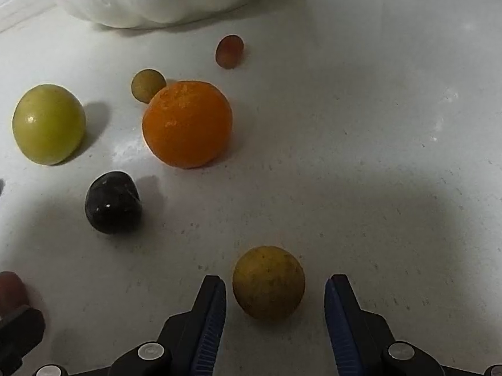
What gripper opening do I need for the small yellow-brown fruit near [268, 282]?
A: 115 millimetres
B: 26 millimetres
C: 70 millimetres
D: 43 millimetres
B: 26 millimetres

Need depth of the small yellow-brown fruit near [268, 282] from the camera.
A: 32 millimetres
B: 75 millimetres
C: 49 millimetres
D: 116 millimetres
D: 116 millimetres

